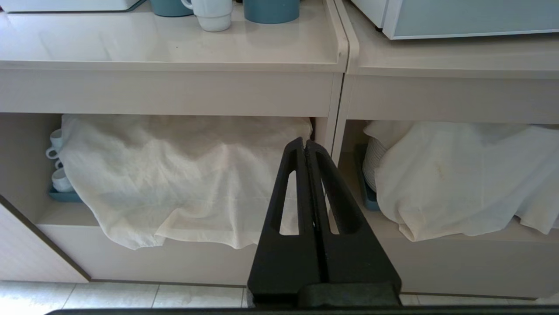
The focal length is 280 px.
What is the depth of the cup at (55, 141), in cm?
88.5
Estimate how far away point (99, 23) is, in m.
0.581
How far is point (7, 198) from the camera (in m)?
0.733
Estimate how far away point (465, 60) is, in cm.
45.1
